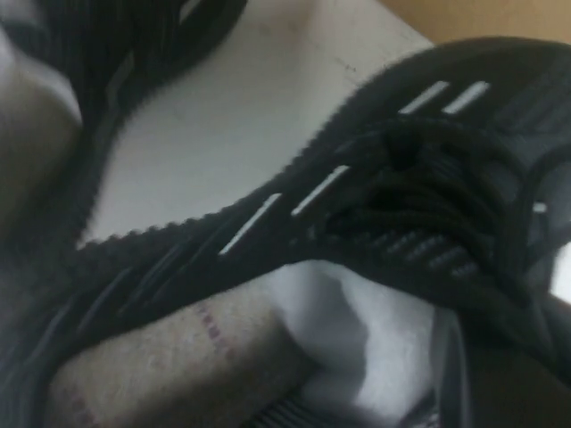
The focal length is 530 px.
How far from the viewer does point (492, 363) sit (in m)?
0.084

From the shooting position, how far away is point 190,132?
384mm

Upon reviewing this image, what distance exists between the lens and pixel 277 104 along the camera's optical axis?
391 millimetres

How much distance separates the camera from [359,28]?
40.8cm

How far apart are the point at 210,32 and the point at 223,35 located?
0.41 inches

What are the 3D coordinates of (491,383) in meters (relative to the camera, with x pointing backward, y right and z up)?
(-0.079, 0.031, -0.024)

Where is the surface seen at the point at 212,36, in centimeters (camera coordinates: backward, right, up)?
(-40.3, -4.9, 13.7)

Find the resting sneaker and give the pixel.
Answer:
[135,45]

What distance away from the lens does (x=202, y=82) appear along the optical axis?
1.295 ft

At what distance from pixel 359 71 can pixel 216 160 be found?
0.125 meters

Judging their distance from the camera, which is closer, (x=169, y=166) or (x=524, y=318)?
(x=524, y=318)

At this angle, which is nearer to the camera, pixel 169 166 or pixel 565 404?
pixel 565 404

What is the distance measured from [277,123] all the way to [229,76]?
0.051 m

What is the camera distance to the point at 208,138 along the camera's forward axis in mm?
383

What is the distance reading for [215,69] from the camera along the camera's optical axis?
1.305ft

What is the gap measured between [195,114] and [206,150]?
29 mm

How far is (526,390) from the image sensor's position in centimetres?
7.5
